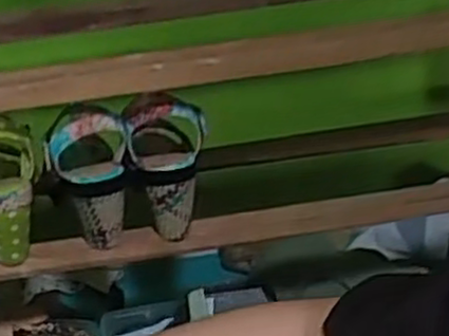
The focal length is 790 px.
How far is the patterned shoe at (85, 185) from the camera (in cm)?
79.8
